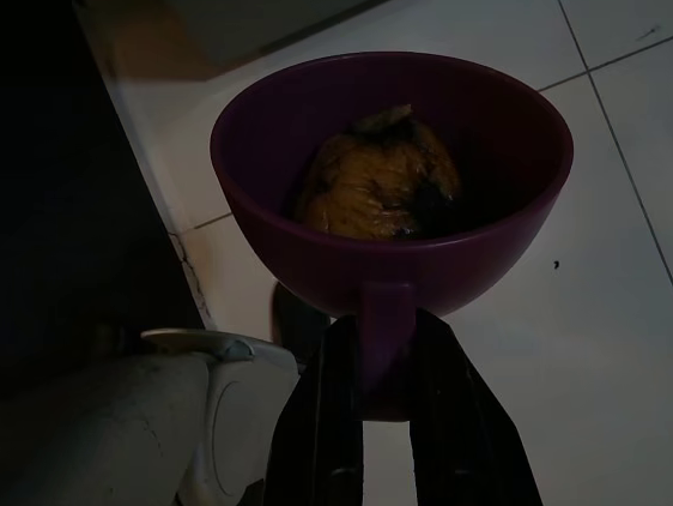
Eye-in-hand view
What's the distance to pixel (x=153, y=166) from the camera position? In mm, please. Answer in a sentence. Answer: From the lens, pixel (x=153, y=166) is about 586 mm away.
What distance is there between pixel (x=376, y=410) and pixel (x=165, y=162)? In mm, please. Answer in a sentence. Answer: In the real scene, pixel (x=376, y=410) and pixel (x=165, y=162) are separated by 558 mm, point to point.
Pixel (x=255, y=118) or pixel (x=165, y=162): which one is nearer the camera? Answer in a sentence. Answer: Between pixel (x=165, y=162) and pixel (x=255, y=118), the nearer to the camera turns out to be pixel (x=255, y=118).
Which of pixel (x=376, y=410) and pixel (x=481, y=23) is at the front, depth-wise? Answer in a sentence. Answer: For pixel (x=376, y=410) versus pixel (x=481, y=23), closer to the camera is pixel (x=376, y=410).
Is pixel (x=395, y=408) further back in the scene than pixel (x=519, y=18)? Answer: no
